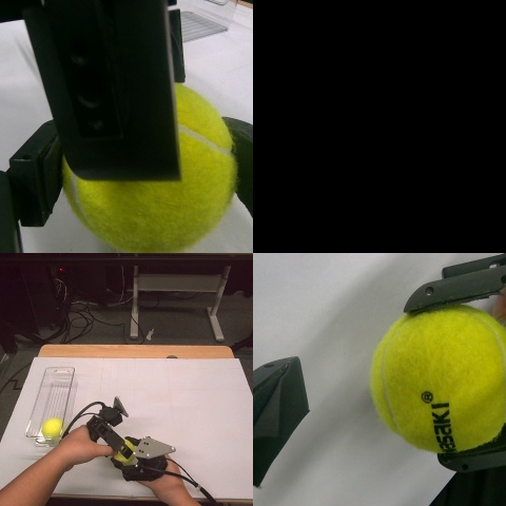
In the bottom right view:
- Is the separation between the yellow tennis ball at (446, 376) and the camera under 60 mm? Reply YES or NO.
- NO
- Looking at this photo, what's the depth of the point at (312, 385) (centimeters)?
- About 14.9 cm from the camera.
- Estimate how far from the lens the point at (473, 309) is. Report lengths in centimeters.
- I'd say 9.1 cm.
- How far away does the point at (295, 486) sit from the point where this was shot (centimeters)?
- It's roughly 15.6 cm from the lens.
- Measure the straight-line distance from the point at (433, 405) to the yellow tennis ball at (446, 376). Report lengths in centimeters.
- 1.2 cm or so.
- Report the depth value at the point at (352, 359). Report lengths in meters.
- I'd say 0.152 m.
